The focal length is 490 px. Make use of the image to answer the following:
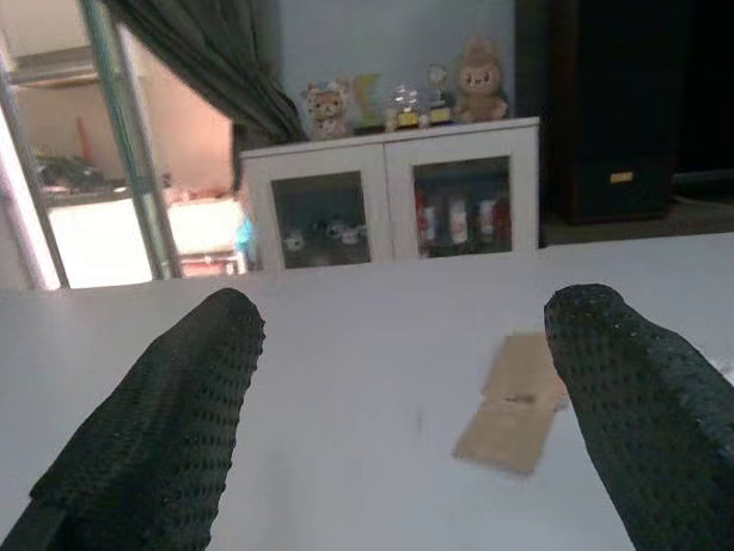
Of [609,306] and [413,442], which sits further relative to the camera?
[413,442]

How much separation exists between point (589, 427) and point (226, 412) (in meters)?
0.06

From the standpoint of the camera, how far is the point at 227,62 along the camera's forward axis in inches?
51.94

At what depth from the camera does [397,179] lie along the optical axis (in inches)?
44.61

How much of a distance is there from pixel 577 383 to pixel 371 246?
43.29 inches

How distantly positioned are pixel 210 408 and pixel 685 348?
0.236ft

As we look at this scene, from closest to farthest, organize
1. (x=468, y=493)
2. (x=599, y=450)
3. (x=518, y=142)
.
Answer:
(x=599, y=450), (x=468, y=493), (x=518, y=142)

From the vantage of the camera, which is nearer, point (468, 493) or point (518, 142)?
point (468, 493)

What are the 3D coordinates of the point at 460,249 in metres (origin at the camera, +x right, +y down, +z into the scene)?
(0.230, -0.063, 1.202)

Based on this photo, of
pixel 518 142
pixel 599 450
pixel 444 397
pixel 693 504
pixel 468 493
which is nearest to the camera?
pixel 693 504

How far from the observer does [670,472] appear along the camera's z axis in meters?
0.07

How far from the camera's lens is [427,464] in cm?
30.5

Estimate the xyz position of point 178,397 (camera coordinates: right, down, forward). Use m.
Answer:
(-0.026, 0.017, 0.067)

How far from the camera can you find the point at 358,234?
1213 mm

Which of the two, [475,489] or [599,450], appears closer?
[599,450]

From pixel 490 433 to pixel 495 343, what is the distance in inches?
5.23

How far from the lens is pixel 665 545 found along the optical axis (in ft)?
0.22

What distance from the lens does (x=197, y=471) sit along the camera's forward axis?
71 mm

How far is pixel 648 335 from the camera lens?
0.245 ft

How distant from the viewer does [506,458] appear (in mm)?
300

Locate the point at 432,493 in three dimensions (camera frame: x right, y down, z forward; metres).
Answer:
(0.038, 0.126, 0.281)

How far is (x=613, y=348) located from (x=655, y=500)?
0.02 metres
